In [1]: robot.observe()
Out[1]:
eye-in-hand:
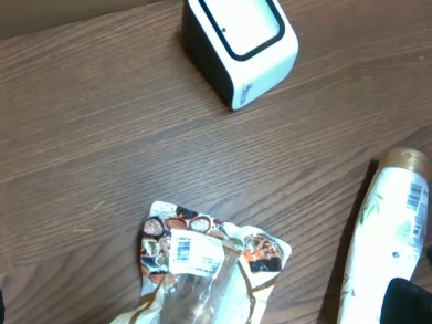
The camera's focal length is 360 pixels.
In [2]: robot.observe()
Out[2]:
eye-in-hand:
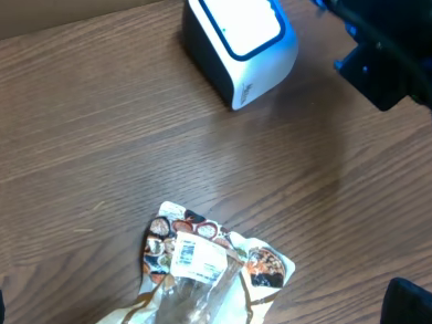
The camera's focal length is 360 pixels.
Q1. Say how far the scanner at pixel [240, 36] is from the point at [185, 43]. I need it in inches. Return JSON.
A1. {"estimate_in": 3.7}

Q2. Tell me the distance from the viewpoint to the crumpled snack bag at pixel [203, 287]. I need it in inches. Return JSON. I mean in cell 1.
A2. {"estimate_in": 12.3}

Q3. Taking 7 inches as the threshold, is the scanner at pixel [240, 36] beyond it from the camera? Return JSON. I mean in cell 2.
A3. {"estimate": true}

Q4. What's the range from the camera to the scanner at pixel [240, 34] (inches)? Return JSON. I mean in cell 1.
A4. {"estimate_in": 14.0}

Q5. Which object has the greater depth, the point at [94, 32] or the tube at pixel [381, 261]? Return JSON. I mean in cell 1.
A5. {"estimate": "point at [94, 32]"}

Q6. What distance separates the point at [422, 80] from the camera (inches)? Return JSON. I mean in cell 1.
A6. {"estimate_in": 18.5}

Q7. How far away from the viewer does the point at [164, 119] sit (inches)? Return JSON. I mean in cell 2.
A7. {"estimate_in": 15.6}

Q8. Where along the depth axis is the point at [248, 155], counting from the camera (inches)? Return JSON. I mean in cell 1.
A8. {"estimate_in": 15.7}

